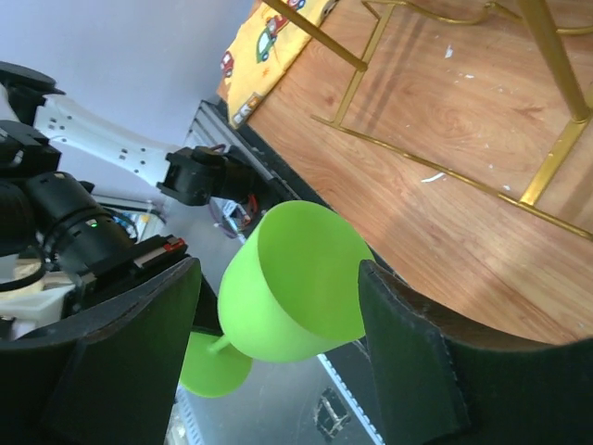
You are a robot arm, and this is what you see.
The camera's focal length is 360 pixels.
how far away is point (124, 120) from the camera in this shot
Answer in m.
0.772

Tell me which of point (470, 187) and point (29, 311) sits nearer to the lens.
point (29, 311)

If you measured straight from point (567, 295) to point (29, 311) with a ruler, what would you get in m?
0.398

distance from camera to point (279, 54) in m?
0.607

depth from camera for point (395, 309)
Answer in m.
0.093

